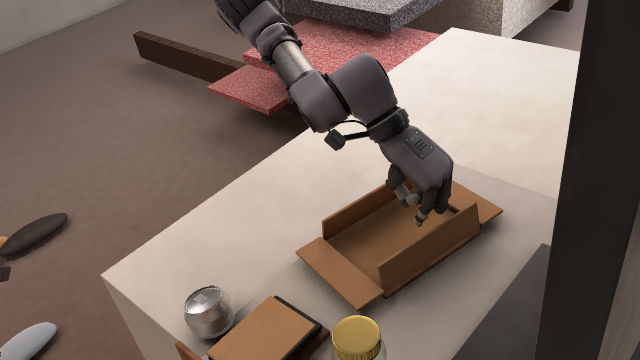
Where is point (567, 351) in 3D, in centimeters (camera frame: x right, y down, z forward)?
(17.2, 11.9, 39.4)

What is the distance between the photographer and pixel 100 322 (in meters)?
1.968

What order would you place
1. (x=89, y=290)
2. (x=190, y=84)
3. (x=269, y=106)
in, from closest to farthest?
(x=89, y=290) → (x=269, y=106) → (x=190, y=84)

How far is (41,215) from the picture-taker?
2.515 m

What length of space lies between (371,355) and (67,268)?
189.8 centimetres

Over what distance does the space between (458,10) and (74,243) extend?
2.098 meters

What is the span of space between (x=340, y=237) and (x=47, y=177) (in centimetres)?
228.3

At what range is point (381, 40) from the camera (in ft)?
8.227

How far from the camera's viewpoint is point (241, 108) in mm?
3039

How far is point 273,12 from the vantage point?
0.938 m

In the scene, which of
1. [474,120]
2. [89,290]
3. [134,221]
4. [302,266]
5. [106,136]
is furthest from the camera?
[106,136]

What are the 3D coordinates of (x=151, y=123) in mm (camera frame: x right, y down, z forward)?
(-903, -303, 3043)

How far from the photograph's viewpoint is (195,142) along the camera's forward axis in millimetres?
2828

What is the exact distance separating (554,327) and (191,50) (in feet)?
10.111

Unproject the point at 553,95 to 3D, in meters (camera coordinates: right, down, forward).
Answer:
(0.495, -0.179, 1.203)

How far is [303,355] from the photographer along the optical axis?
749 mm

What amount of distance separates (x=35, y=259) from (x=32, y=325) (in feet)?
1.201

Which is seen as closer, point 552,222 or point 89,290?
point 552,222

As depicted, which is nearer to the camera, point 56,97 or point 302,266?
point 302,266

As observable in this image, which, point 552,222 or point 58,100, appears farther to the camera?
point 58,100

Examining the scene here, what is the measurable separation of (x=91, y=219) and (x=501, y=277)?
2045mm

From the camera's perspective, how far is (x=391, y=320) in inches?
30.97

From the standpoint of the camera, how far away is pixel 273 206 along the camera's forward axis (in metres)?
1.036
